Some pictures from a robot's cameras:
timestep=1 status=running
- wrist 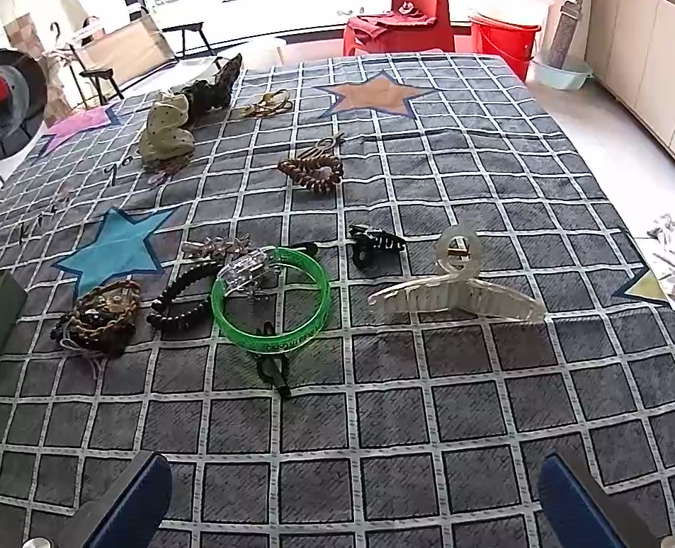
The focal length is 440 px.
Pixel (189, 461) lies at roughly 8.6 inches from the camera.
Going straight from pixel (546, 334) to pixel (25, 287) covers 17.5 inches.
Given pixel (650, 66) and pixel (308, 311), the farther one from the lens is pixel (650, 66).
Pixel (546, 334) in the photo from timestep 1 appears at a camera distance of 9.9 inches.
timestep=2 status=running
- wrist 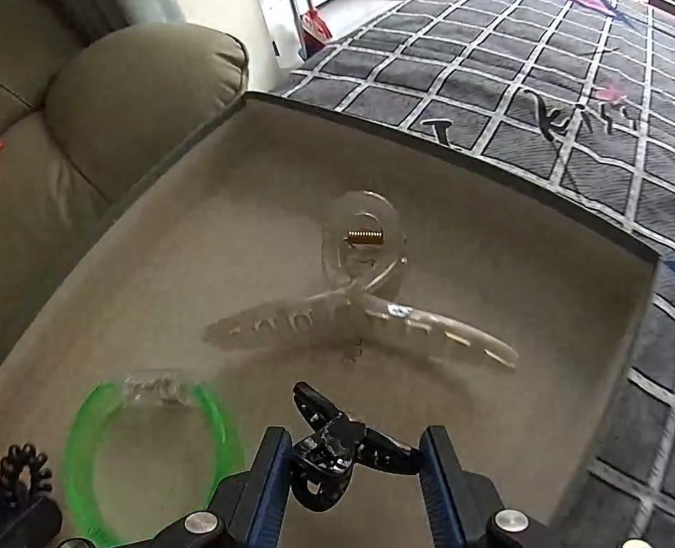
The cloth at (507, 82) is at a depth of 9.6 inches.
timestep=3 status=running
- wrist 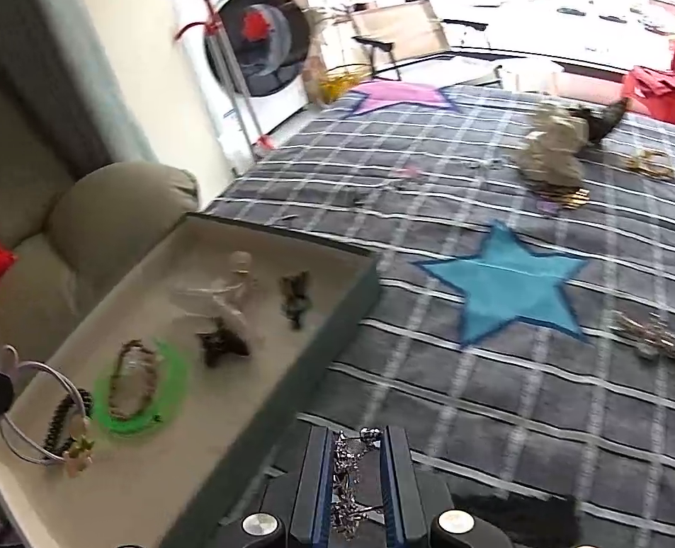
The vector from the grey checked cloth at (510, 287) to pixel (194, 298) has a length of 9.1 inches.
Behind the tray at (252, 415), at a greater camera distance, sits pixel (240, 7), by 50.5 inches.
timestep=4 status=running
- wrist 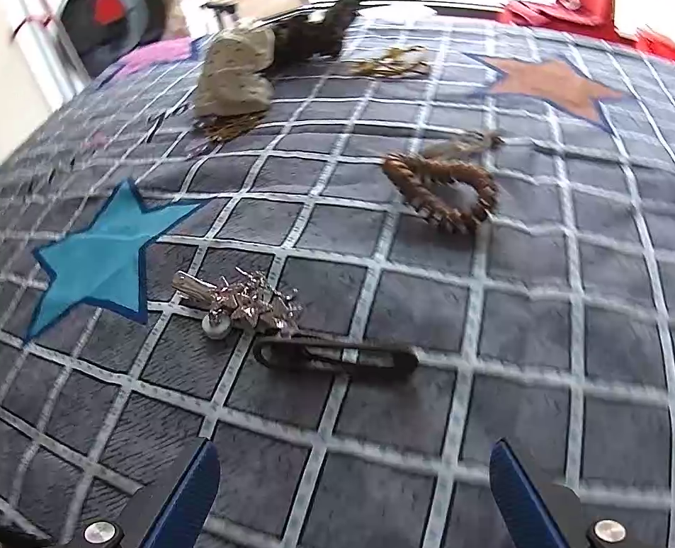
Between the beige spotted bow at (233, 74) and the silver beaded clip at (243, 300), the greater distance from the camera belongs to the beige spotted bow.
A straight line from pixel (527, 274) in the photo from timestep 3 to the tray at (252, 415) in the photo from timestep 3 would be 8.5 inches long.
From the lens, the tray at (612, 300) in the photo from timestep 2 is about 5.7 inches away.
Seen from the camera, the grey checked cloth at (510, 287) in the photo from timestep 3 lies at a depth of 11.6 inches.
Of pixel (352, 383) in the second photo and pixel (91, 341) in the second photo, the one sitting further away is pixel (91, 341) in the second photo.
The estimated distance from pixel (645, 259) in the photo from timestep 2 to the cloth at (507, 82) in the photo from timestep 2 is 6.4 inches.
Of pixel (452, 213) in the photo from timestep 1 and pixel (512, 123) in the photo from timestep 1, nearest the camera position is pixel (452, 213) in the photo from timestep 1.
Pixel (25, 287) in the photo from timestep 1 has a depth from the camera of 13.6 inches.
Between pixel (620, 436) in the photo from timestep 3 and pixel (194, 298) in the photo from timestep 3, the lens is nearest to pixel (620, 436) in the photo from timestep 3.
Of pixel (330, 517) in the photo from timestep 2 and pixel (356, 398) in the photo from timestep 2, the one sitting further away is pixel (356, 398) in the photo from timestep 2.
